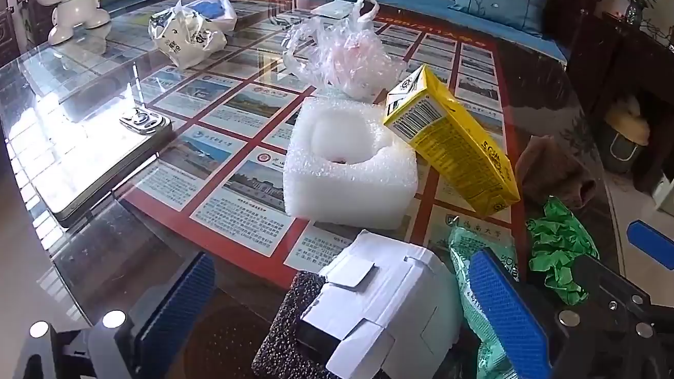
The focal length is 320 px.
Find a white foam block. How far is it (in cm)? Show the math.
Pixel: (347, 172)
Edge pixels: (287, 153), (416, 172)
Size in pixels = sqrt((416 - 287)^2 + (172 - 153)^2) = 130 px
Physical size: about 8.2 cm
Depth = focal length * physical size / size in pixels = 320 * 8.2 / 130 = 20.2 cm
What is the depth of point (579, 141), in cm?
36.3
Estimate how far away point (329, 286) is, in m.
0.152
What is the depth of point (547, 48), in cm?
109.5
